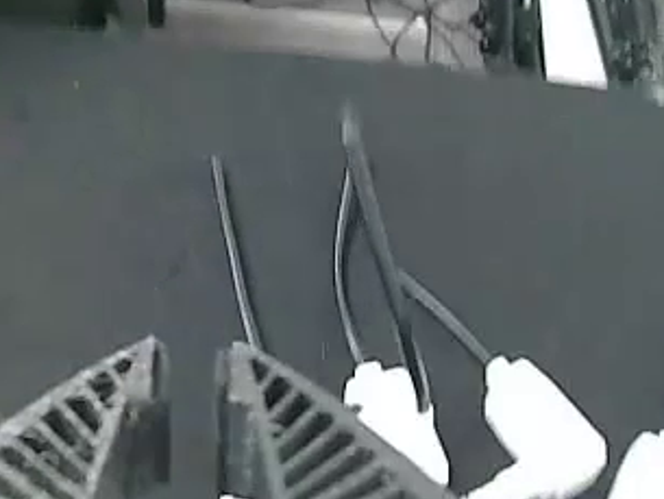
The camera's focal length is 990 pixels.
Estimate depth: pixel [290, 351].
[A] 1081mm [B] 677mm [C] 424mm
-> C
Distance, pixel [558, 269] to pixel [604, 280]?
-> 20mm.
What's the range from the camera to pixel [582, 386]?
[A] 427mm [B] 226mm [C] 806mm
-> A
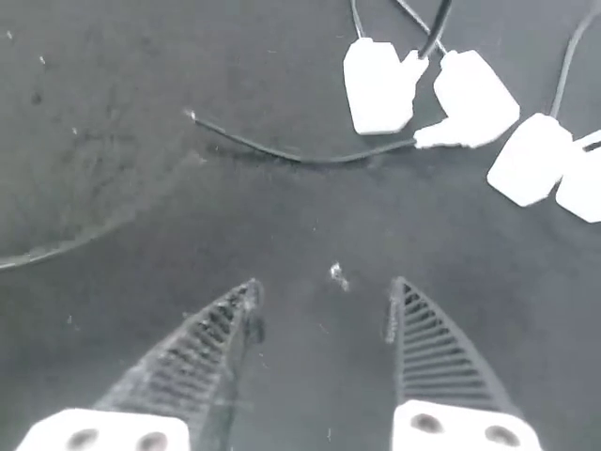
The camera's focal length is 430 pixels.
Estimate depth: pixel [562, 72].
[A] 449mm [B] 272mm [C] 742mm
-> B
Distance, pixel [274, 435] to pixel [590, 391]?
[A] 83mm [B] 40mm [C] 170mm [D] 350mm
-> C
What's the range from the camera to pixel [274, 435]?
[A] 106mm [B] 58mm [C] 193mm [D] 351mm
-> C
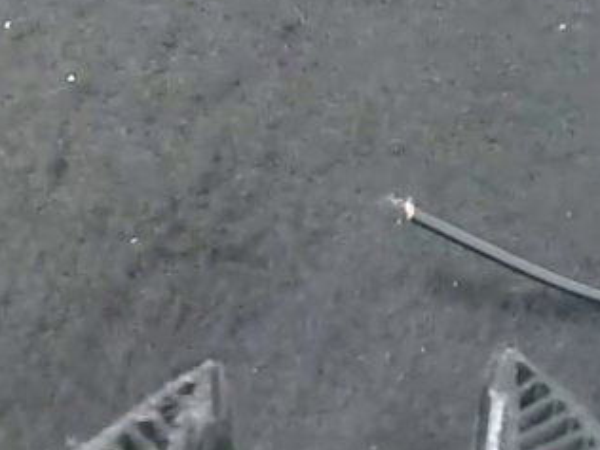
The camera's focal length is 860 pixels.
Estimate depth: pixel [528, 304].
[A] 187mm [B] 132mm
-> A
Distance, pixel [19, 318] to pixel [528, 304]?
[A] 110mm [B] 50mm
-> A
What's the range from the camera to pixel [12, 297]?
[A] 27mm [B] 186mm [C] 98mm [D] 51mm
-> B
